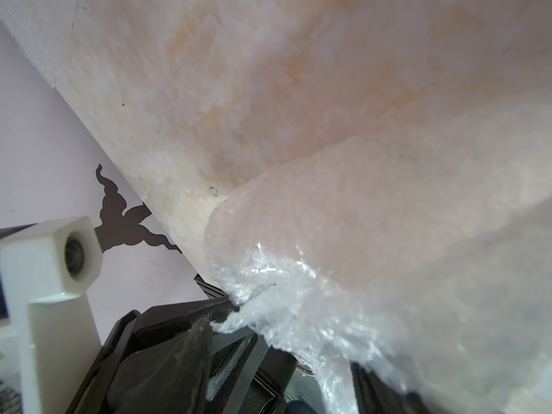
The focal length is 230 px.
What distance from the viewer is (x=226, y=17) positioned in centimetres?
13.4

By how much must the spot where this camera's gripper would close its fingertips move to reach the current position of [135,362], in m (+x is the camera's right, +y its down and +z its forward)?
(-0.075, 0.027, 0.026)

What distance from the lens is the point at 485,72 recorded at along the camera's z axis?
8.4cm

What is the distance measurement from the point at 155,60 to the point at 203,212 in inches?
6.87

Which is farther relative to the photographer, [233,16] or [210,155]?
[210,155]

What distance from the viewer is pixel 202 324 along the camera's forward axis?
90mm

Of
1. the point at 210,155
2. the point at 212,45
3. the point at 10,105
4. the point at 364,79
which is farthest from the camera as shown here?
the point at 10,105

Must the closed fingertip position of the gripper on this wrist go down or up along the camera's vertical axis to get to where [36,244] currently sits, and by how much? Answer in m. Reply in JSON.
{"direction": "up", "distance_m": 0.033}

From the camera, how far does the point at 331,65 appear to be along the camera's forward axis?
115 millimetres

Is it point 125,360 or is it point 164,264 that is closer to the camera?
point 125,360

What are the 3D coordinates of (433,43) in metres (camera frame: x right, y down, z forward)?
(0.062, -0.060, 0.088)

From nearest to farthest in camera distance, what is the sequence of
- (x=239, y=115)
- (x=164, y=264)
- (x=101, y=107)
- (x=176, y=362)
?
(x=176, y=362) → (x=239, y=115) → (x=101, y=107) → (x=164, y=264)

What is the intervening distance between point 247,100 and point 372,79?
3.38 inches

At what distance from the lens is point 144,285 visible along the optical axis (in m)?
0.535

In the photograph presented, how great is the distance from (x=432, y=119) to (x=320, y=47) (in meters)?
0.062

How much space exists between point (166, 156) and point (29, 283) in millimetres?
212

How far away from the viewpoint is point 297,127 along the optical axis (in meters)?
0.149

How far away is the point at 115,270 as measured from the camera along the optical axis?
499 mm

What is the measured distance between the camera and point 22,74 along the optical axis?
409 mm

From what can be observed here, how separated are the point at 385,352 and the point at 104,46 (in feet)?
1.054

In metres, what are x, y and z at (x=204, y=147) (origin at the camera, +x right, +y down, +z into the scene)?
(-0.069, -0.054, 0.226)

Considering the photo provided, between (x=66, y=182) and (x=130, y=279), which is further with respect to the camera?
(x=130, y=279)

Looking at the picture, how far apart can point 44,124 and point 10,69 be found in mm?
90

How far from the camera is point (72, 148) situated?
0.453m

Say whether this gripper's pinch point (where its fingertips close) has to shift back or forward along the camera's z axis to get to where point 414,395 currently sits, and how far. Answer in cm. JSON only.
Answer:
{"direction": "back", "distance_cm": 3.8}

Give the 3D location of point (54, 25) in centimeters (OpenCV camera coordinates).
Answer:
(-25.6, -19.6, 26.6)

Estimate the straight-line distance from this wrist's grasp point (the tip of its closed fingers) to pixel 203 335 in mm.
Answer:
31
